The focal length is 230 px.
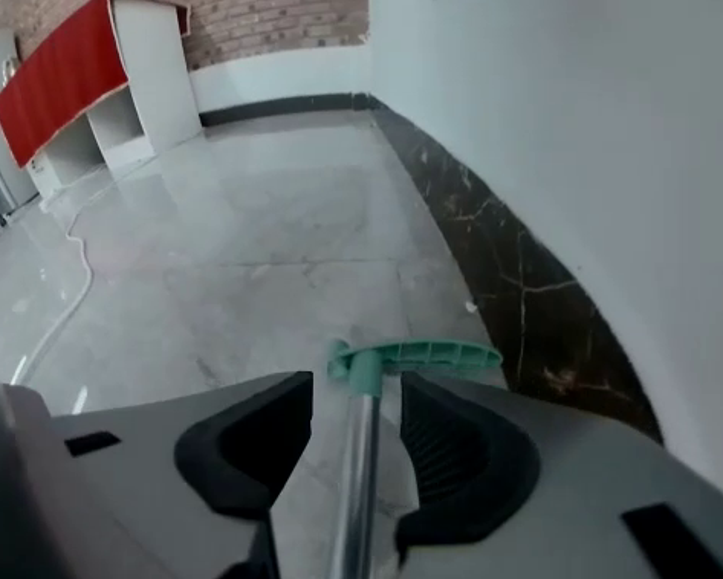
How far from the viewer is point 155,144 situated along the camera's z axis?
641 millimetres

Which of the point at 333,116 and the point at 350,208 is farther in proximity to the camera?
the point at 333,116

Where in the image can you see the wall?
[632,100]

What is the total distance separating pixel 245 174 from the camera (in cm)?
41.7

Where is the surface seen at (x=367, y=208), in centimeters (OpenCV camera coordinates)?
(0.9, -11.4, 31.1)

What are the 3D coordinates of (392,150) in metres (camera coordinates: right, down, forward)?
(0.077, -0.336, 0.495)

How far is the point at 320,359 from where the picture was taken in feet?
0.56

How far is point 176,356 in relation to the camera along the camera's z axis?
16.5 cm

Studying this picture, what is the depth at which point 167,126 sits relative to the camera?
681mm

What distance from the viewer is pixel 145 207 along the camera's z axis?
0.36m

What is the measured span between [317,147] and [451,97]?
43.6cm

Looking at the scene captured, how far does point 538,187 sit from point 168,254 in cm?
39.2

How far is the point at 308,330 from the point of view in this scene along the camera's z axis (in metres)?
0.19

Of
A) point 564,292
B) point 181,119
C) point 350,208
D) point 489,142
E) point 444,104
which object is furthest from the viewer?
point 181,119

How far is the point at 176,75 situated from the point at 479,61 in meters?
1.38

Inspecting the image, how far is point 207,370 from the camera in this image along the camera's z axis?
16.0cm

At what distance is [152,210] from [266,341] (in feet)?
1.40

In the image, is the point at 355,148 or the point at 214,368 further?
the point at 355,148
